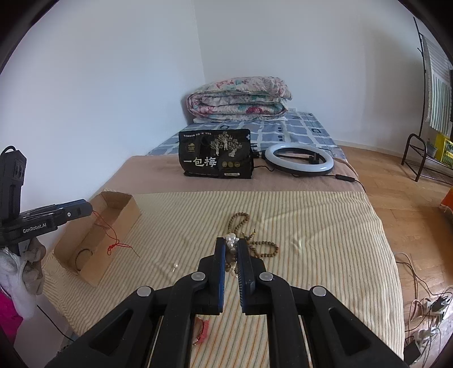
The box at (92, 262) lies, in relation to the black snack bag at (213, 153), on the left side of it in the image.
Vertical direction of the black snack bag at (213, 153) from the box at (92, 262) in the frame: up
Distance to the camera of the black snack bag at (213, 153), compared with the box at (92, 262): farther.
